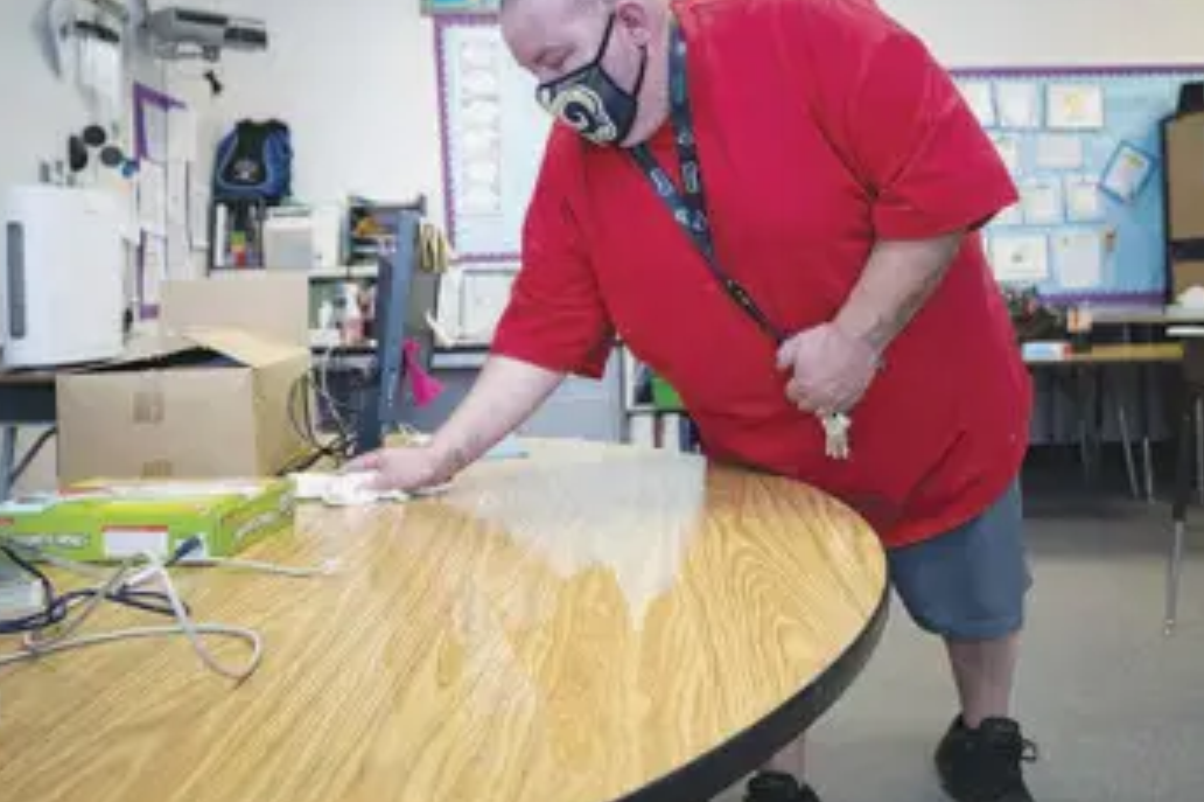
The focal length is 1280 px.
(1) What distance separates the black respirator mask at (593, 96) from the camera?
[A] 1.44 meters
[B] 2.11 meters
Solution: [A]
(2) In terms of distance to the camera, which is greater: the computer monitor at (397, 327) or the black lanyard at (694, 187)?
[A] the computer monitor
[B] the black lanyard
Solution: [A]
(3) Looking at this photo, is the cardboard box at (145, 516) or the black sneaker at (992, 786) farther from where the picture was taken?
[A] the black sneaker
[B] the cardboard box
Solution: [A]
